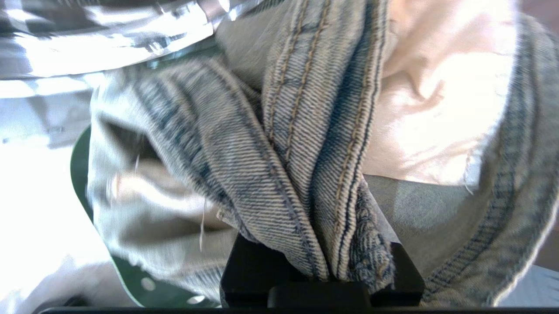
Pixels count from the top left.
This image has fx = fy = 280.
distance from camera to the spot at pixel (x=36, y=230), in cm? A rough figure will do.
The depth is 58 cm.

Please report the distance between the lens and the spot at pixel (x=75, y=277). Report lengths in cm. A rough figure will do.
59 cm.

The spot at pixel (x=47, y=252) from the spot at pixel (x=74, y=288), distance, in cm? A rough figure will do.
roughly 9 cm

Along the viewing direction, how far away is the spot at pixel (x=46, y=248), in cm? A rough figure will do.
I'd estimate 58 cm.

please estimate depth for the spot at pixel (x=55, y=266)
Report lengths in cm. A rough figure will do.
I'd estimate 58 cm.

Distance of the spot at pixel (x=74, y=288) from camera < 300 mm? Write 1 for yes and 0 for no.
0

